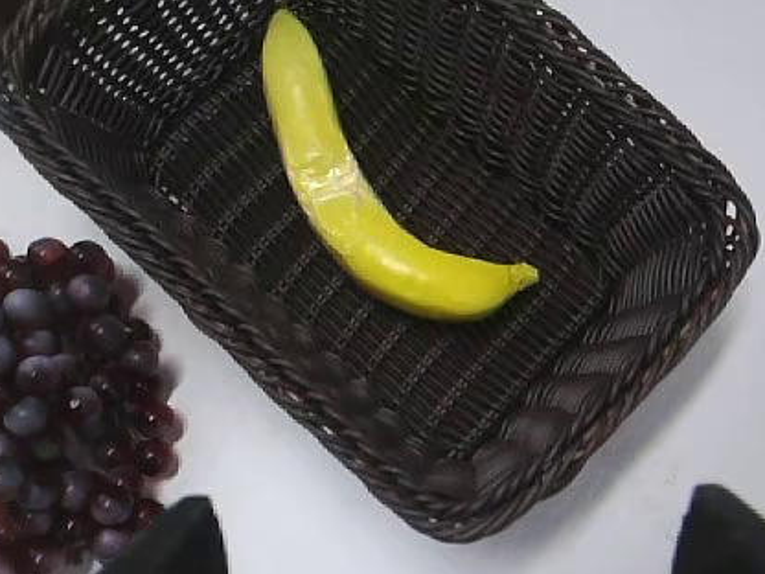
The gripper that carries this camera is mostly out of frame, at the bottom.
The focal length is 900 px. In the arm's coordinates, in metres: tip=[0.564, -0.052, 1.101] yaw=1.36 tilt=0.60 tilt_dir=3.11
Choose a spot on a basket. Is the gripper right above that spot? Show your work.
Basket: at (642, 284)
Going straight down, the gripper lands at: (519, 541)
Gap right in the image ≈ 0.057 m
Gap up in the image ≈ 0.110 m
Image right, in the arm's axes = (cos(yaw), sin(yaw)) = (cos(1.36), sin(1.36)) = (0.209, 0.978)
Image up, in the arm's axes = (-sin(yaw), cos(yaw)) = (-0.978, 0.209)
Move = gap right · image right + gap up · image up = 0.057 · (0.209, 0.978) + 0.110 · (-0.978, 0.209) = (-0.096, 0.079) m
New position = tip + move = (0.564, -0.052) + (-0.096, 0.079) = (0.468, 0.027) m
Distance to move = √((-0.096)² + 0.079²) = 0.124 m
Lined up (within 0.02 m)? 0.124 ≥ 0.02, so no
